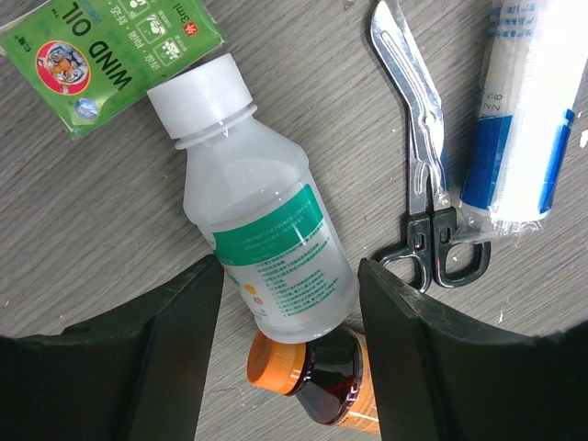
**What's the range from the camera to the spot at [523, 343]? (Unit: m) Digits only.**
0.042

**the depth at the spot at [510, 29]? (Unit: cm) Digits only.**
12.6

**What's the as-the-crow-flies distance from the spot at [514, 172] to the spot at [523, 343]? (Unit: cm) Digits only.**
11.6

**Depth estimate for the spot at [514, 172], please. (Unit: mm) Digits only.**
137

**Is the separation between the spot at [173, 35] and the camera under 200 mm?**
yes

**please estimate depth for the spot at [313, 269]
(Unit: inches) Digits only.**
4.9

